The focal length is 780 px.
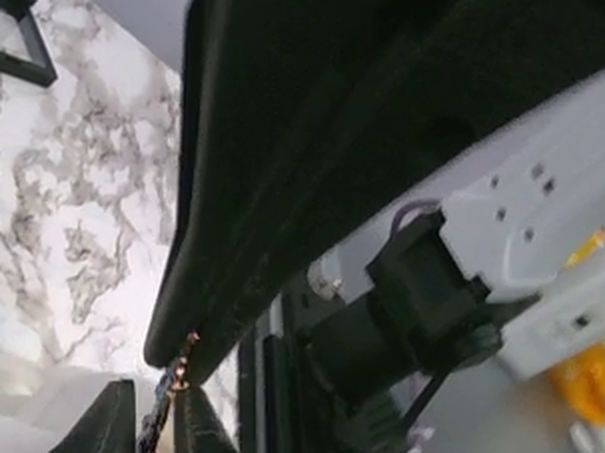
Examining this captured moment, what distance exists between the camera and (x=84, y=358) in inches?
14.64

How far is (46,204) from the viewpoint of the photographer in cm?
42.2

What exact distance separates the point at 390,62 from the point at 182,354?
7.1 centimetres

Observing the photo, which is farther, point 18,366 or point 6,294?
point 6,294

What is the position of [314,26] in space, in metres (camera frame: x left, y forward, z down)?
(-0.001, 0.098, -0.024)

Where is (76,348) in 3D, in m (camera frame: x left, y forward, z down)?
(0.111, 0.371, 0.060)

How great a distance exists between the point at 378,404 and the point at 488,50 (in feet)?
1.58

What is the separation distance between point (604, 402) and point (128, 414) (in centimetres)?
94.3

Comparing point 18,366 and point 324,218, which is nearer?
point 324,218

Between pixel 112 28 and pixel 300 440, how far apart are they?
1.186 ft

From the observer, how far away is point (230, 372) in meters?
0.47

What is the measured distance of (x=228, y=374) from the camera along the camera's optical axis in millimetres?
465

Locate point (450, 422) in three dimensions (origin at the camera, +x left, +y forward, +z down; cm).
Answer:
(-12.3, 67.2, 16.6)

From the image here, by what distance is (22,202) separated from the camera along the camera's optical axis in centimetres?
40.6

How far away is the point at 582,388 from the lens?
964mm

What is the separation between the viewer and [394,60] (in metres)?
0.10

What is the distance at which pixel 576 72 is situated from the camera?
0.10 metres

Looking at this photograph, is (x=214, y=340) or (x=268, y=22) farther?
(x=214, y=340)

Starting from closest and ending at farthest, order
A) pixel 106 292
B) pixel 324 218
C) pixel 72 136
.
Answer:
pixel 324 218 → pixel 106 292 → pixel 72 136

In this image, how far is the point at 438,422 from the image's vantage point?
653mm

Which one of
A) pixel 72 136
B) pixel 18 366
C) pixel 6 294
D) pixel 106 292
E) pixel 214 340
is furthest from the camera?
pixel 72 136

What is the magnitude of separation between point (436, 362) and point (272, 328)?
0.385ft

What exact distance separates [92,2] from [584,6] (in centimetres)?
59.4
